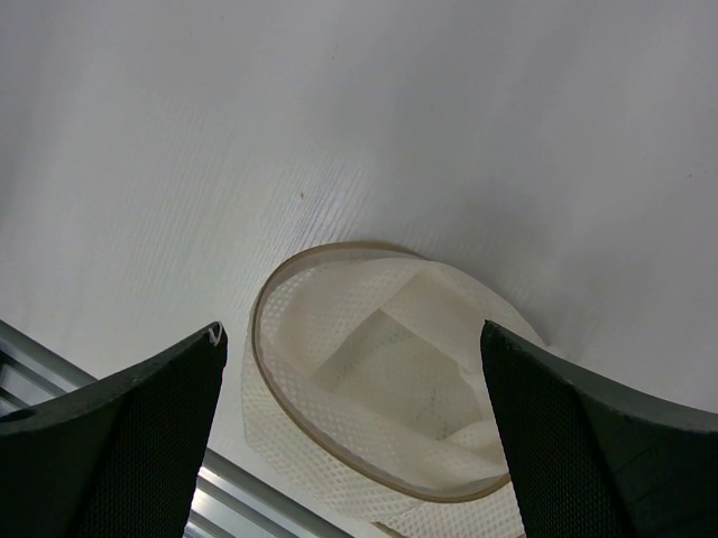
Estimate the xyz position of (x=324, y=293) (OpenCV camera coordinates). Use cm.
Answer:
(-1.9, 1.4, 26.5)

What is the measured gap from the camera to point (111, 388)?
9.1 centimetres

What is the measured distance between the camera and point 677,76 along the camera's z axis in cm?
24.8

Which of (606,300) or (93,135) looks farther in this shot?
(93,135)

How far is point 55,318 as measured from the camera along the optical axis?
352mm

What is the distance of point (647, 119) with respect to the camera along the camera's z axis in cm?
25.3

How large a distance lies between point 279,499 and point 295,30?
334mm

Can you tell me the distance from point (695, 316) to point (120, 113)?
408mm

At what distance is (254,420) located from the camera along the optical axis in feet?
0.870

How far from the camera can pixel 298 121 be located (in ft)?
0.970

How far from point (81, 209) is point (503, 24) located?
0.328 m

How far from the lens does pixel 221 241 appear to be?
0.316 meters

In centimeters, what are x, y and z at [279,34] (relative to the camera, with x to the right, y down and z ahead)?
(-5.2, -15.9, 29.3)

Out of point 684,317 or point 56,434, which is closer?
point 56,434

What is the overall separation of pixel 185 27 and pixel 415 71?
0.166 meters

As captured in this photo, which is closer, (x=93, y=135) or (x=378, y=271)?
(x=378, y=271)

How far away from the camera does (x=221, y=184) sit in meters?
0.311
